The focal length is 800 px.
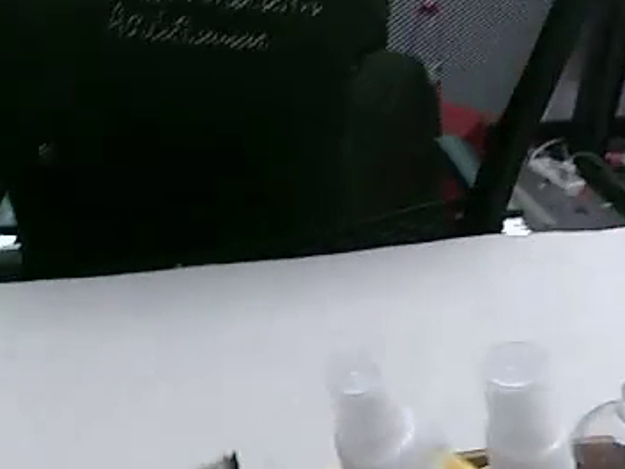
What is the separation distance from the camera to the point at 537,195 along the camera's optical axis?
207.7 centimetres

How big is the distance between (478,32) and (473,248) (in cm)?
16.6

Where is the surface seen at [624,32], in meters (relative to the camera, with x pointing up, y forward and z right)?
(0.514, 2.122, 0.799)

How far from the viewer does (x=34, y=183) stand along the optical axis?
649 millimetres

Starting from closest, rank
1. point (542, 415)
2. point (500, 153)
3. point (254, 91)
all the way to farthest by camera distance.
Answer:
point (542, 415) → point (254, 91) → point (500, 153)

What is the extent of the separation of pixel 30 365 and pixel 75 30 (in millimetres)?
233

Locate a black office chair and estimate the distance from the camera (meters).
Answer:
[266,78], 0.580 meters

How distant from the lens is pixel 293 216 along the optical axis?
26.72 inches

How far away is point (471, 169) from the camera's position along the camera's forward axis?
0.718 metres

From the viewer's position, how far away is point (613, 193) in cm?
208.8

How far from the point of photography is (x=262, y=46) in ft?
1.843

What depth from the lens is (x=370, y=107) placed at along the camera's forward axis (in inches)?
24.46

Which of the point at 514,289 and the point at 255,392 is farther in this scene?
the point at 514,289

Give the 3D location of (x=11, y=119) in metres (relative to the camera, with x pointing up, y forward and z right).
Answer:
(0.086, 0.609, -0.226)

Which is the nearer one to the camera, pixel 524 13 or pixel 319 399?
pixel 319 399

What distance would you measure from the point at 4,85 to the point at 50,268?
18.4 cm

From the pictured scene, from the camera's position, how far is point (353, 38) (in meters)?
0.565

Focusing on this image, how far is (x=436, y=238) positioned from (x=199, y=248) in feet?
0.740
